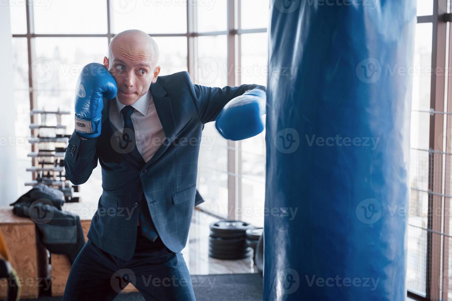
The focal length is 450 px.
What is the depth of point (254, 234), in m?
4.895
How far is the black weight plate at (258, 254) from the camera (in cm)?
434.8
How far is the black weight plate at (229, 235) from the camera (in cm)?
502.7
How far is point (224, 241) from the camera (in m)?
5.008
